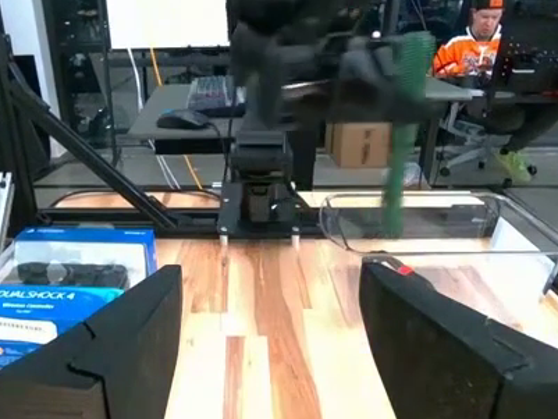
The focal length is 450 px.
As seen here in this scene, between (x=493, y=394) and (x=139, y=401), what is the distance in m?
0.05

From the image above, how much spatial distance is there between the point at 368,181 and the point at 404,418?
3.06m

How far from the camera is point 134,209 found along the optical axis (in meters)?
0.69

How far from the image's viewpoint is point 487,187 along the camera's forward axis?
10.083 feet

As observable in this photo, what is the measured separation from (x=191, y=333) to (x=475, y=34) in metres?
3.23

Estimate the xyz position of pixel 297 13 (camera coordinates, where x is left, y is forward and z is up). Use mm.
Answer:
(-14, 376, 164)

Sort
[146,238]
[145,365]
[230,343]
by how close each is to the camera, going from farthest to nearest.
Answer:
1. [146,238]
2. [230,343]
3. [145,365]

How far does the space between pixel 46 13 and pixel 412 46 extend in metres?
3.53

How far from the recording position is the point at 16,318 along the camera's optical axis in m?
0.40

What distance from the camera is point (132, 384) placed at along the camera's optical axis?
0.221 feet

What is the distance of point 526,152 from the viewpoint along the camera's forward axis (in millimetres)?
3600

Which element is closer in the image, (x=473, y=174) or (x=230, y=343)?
(x=230, y=343)

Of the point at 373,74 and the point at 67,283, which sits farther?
the point at 67,283

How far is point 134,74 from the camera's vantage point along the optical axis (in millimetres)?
2990

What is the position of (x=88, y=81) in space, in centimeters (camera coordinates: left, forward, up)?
(149.6, 338.6, 100.6)

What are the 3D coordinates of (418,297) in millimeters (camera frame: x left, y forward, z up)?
(-26, 87, -16)

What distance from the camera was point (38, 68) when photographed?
308.0 centimetres

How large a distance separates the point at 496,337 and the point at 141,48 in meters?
3.09

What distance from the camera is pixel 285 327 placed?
0.50m

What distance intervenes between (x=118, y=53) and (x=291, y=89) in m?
3.04

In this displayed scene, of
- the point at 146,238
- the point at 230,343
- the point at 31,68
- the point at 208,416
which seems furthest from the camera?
the point at 31,68

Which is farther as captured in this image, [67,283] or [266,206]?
[266,206]

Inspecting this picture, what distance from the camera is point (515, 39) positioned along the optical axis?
78.89 inches
